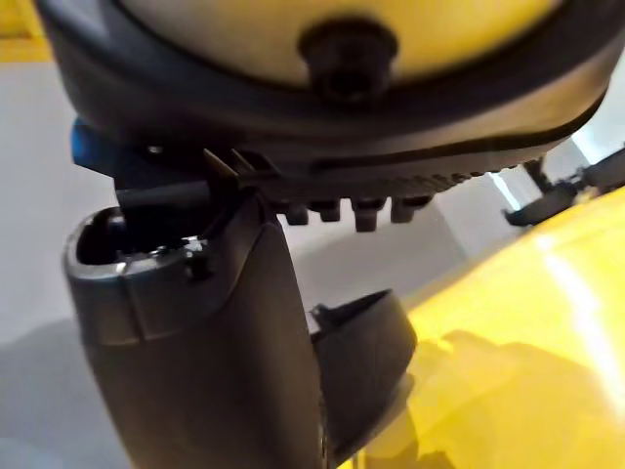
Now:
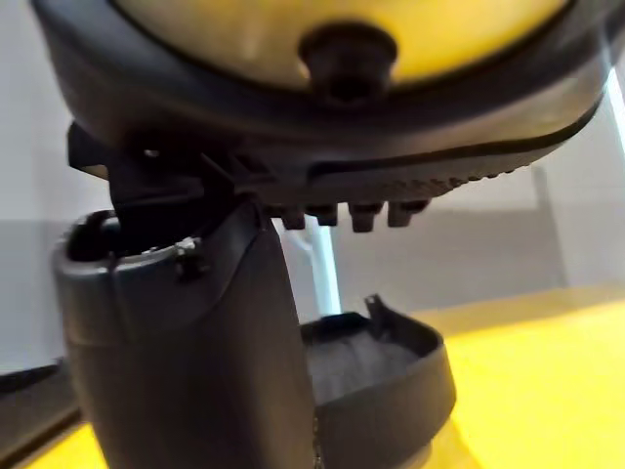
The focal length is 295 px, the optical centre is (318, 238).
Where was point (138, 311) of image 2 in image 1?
on the gripper
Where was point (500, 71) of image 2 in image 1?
on the gripper
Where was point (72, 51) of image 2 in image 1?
on the gripper
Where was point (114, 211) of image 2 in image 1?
on the gripper
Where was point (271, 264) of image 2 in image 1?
on the gripper
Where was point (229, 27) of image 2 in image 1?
moved
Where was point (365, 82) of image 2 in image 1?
on the gripper
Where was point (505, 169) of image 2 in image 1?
on the gripper
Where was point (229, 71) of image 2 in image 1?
on the gripper
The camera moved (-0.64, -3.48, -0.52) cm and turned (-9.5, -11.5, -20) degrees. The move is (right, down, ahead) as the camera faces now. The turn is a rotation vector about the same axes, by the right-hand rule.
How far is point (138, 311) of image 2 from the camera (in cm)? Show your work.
In image 1: it moves with the camera, so can't triangulate
Depth ≈ 4.1 cm
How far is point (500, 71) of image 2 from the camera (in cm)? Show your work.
In image 1: it moves with the camera, so can't triangulate
Depth ≈ 4.8 cm
